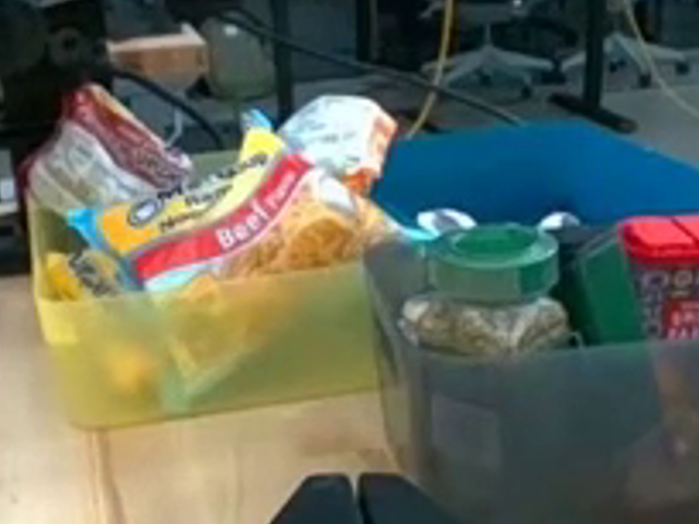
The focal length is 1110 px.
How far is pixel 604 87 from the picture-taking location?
195.35 inches

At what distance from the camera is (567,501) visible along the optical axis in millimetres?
402

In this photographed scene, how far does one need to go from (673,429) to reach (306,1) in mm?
4013

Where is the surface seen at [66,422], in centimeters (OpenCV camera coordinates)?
(-13.5, 7.7, 51.9)

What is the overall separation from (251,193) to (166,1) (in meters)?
0.121

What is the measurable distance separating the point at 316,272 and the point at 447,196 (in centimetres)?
28.2

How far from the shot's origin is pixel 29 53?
515 millimetres

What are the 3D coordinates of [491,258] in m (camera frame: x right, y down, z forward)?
(0.048, -0.001, 0.386)

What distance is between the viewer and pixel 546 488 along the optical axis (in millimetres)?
398

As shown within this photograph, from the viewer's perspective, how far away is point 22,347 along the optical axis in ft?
1.996

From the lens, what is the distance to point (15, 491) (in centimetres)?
46.0

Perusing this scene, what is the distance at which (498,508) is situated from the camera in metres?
0.400

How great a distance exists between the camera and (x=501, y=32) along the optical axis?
467.7 cm

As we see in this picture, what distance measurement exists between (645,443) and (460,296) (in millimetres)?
85

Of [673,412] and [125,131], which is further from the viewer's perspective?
[125,131]

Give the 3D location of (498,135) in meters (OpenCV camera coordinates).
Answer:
(0.100, -0.085, 0.774)

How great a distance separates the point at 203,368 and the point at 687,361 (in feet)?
0.731

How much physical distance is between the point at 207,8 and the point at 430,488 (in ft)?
0.978

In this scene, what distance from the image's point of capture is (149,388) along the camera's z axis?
1.674ft
